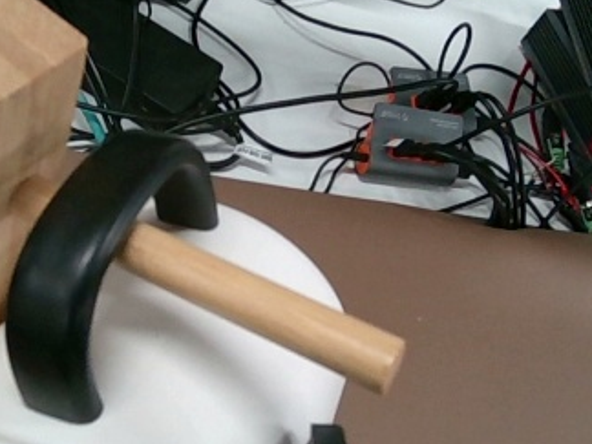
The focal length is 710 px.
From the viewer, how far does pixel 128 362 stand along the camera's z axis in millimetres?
140

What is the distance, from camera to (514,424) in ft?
1.787

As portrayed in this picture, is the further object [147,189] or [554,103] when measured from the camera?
[554,103]

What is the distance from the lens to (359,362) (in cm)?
11.4

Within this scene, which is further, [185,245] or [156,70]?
[156,70]

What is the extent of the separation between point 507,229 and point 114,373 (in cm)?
58.5

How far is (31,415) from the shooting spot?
129mm

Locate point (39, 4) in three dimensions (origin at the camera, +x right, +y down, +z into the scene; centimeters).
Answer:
(-4.6, -3.9, 12.3)

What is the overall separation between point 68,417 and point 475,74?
76.1cm

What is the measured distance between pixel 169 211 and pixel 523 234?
0.571m

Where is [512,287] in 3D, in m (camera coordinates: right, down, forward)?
(0.187, 0.057, 0.625)

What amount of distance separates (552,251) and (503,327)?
120 millimetres

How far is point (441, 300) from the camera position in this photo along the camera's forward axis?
0.588 metres

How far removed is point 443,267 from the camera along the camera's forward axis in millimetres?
609

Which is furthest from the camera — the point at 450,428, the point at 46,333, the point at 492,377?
the point at 492,377

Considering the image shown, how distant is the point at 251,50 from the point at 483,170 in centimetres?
24.9

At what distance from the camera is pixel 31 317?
113 millimetres

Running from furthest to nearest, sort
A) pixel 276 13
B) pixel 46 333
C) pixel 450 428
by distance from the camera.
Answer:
pixel 276 13
pixel 450 428
pixel 46 333

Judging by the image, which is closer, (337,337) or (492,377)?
(337,337)

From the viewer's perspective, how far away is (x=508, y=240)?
659 mm

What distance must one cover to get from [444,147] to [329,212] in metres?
0.133

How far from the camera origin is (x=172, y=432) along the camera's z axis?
0.135 m

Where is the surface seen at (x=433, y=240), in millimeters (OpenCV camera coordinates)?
(119, 16, 623)
